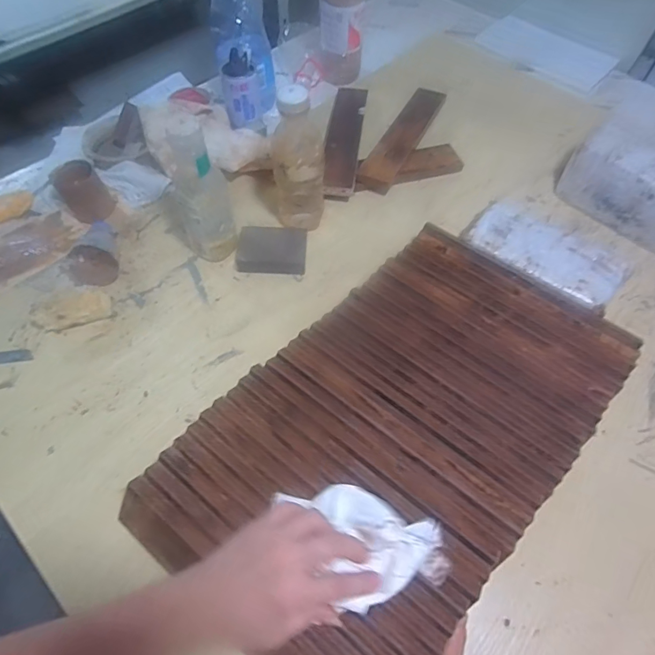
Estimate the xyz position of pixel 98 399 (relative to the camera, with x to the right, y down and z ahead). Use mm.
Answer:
(-282, 88, 521)

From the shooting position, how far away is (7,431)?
49.7cm

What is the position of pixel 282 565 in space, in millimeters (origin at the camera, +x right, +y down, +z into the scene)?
(-36, 186, 331)

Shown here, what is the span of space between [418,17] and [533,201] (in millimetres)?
723

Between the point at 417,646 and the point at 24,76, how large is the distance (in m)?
1.43

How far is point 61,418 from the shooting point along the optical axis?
507 millimetres

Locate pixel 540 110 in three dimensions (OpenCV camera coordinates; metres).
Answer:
(0.436, -0.444, 0.865)

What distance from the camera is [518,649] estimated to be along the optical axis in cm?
40.8

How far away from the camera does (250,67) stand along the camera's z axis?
72.8 centimetres

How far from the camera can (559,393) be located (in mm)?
484

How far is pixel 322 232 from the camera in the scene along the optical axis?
0.68m

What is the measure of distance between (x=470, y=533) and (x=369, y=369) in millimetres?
192

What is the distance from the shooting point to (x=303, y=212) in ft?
2.12

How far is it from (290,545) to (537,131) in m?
0.87

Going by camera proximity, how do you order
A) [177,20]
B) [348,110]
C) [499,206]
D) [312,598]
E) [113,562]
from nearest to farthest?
[312,598]
[113,562]
[499,206]
[348,110]
[177,20]

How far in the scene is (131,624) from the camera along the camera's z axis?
0.32 metres

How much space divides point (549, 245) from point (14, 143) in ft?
4.96

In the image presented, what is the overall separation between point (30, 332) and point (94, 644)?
0.41 metres

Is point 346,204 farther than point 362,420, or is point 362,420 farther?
point 346,204

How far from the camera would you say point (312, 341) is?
1.653ft

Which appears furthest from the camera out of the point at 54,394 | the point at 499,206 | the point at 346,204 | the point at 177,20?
the point at 177,20

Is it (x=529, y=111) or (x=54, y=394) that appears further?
(x=529, y=111)

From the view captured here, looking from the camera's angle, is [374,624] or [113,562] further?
[113,562]
